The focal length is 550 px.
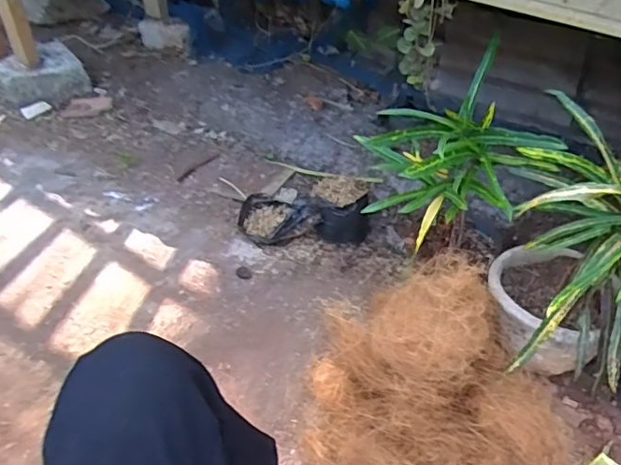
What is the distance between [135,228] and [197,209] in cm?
13.7

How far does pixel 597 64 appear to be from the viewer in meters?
1.251

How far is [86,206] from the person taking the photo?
127.2 centimetres

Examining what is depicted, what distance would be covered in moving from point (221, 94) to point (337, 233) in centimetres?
71.1

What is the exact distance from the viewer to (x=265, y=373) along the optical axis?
3.099 ft

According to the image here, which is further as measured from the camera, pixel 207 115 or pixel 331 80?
pixel 331 80

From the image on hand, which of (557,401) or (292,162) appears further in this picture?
(292,162)

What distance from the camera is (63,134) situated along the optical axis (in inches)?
59.59

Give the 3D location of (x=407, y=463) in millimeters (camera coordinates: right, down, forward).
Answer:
(133, 312, 718)

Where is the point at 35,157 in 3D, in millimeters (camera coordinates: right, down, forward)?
(-663, -181, 1436)

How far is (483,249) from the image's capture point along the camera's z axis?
0.987 metres

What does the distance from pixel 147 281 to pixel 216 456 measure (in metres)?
0.733

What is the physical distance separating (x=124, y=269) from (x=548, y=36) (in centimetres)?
130.4

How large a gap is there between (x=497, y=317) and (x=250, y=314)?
45.2cm

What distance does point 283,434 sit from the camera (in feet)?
2.814

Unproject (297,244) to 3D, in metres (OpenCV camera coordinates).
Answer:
(-0.020, 0.026, 1.161)

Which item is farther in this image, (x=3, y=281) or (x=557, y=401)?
(x=3, y=281)

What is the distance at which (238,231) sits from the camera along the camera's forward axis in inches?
47.37

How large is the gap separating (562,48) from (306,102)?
761mm

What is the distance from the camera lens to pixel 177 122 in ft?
5.028

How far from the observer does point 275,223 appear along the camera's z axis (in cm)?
117.7

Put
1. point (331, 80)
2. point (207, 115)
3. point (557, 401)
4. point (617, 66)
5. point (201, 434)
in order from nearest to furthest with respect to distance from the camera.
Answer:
point (201, 434), point (557, 401), point (617, 66), point (207, 115), point (331, 80)

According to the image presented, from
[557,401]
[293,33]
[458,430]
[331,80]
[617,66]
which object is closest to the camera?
[458,430]
